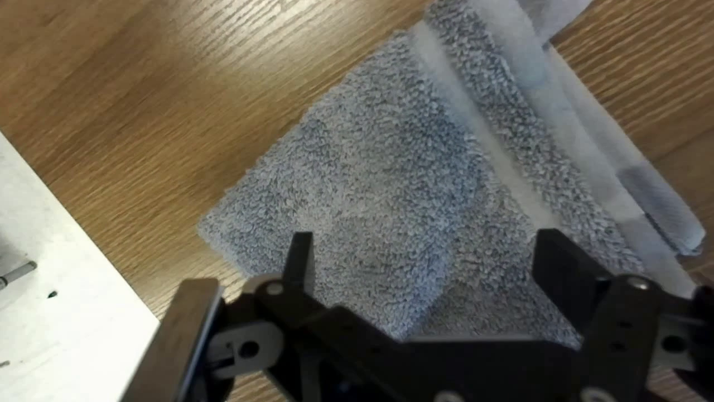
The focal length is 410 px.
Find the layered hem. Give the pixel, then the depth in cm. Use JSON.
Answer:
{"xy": [591, 151], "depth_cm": 15.9}

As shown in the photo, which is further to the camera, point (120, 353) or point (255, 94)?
point (120, 353)

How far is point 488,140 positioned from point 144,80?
0.538ft

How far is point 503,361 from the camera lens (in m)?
0.091

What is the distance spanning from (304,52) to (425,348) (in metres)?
0.140

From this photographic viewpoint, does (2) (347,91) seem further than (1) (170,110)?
No

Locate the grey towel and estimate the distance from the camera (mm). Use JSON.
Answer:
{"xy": [391, 168], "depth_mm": 177}

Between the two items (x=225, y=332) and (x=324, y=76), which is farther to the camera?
(x=324, y=76)

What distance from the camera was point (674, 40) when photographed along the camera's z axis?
0.525 feet

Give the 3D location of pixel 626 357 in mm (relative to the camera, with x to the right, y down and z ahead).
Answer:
(54, 31, 82)

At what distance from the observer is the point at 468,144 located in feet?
0.548

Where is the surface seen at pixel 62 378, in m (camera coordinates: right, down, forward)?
(-0.928, 0.552, 1.285)

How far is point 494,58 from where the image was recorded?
0.492 ft

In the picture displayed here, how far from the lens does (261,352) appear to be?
0.113m

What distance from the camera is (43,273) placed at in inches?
45.54

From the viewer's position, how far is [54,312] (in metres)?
1.197

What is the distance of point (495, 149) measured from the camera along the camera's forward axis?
0.164 meters

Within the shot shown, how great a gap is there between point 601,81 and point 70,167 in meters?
0.263

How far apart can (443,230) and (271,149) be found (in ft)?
0.296
